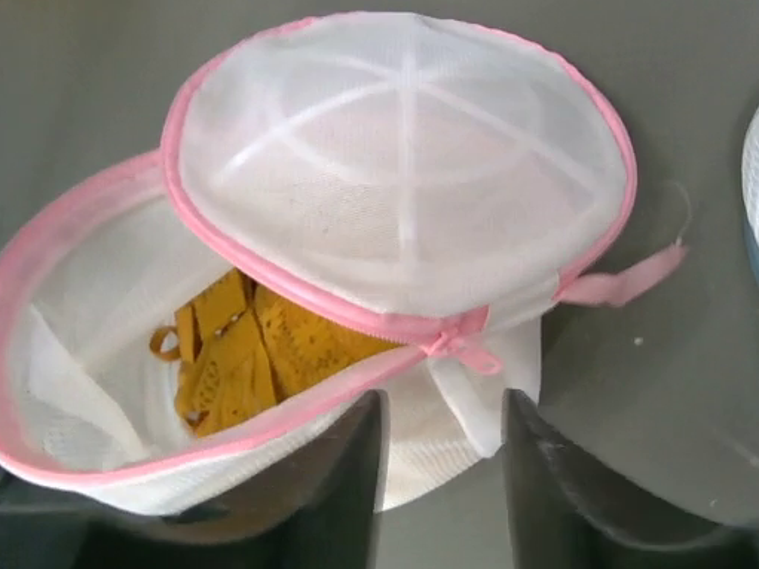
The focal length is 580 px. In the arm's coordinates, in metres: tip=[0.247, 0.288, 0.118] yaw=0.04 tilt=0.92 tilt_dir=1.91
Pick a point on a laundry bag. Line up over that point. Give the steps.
Laundry bag: at (415, 177)
Spot straight below the gripper: (490, 386)
Error right in the image ≈ -0.017 m
Error up in the image ≈ 0.063 m
Image right, in the arm's axes = (cos(yaw), sin(yaw)) = (cos(0.04), sin(0.04)) = (0.999, 0.040)
Image up, in the arm's axes = (-sin(yaw), cos(yaw)) = (-0.040, 0.999)
Move = error right × image right + error up × image up = -0.017 × (0.999, 0.040) + 0.063 × (-0.040, 0.999) = (-0.020, 0.062) m
Goal = tip + move = (0.247, 0.288) + (-0.020, 0.062) = (0.227, 0.350) m
Distance to move = √((-0.020)² + 0.062²) = 0.065 m
Lined up already (within 0.02 m)? 0.065 ≥ 0.02, so no
